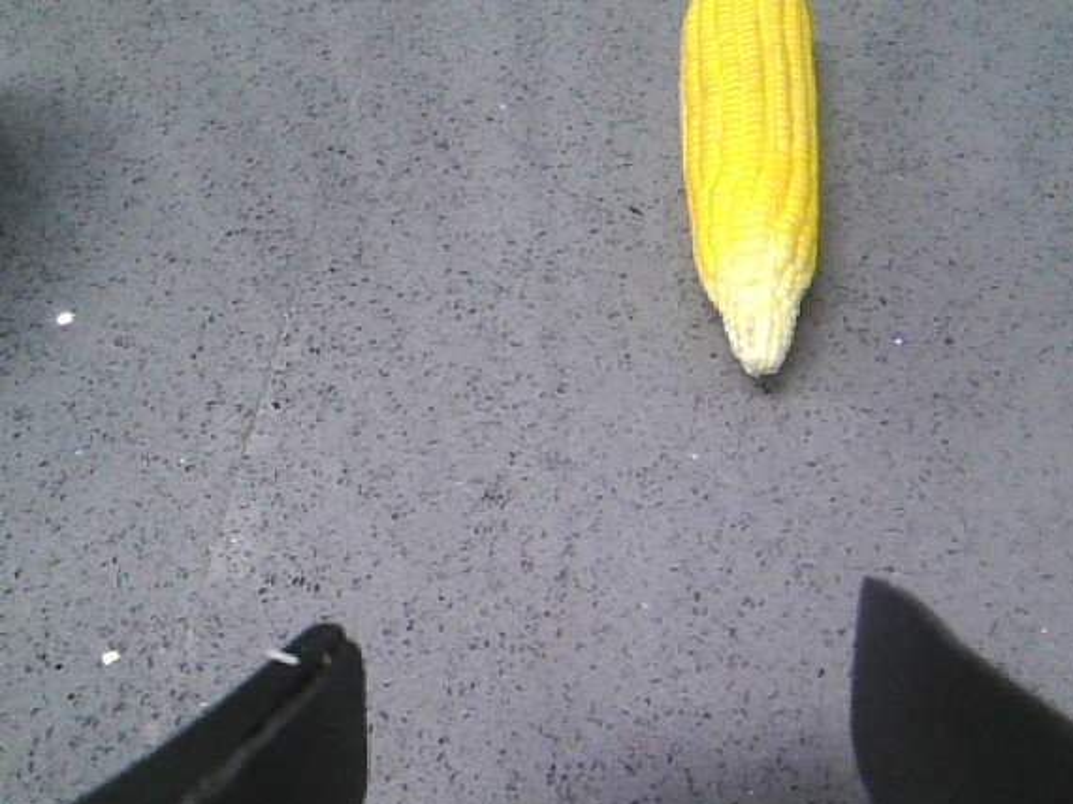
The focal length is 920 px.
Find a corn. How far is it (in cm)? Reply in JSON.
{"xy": [750, 104], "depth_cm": 32.7}
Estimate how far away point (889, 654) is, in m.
0.104
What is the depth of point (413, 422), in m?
0.313
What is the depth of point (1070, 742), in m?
0.081
